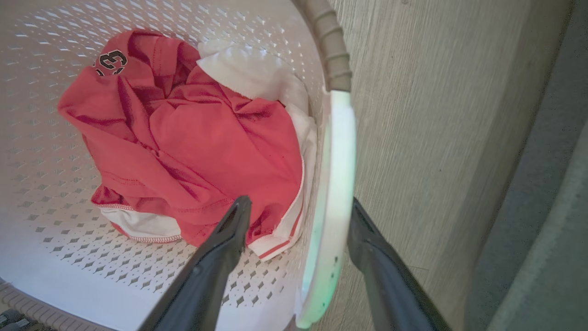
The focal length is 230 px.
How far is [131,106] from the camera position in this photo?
0.207 meters

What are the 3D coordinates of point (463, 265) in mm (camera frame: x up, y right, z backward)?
(-112, 190, -249)

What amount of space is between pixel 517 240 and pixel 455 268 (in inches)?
5.30

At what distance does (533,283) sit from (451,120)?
0.159 m

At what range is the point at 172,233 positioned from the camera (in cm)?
22.7

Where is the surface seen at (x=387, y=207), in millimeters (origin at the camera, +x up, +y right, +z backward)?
(-48, 106, -255)

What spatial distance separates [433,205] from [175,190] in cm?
26.1

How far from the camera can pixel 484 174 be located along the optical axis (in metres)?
0.230

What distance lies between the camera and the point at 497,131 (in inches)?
8.77

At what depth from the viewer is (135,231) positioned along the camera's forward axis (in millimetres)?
224

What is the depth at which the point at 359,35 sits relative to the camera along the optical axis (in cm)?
23.4

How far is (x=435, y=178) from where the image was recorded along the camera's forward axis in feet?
0.792

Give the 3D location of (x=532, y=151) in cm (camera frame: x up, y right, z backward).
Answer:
(0.9, 16.2, -14.8)

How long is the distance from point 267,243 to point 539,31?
0.323 m

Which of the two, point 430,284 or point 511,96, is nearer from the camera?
point 511,96

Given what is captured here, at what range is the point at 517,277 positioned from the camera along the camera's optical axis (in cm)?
13.1

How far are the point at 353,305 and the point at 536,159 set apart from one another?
9.45 inches

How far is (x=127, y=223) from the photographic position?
222mm

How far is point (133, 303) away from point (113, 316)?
0.016 meters
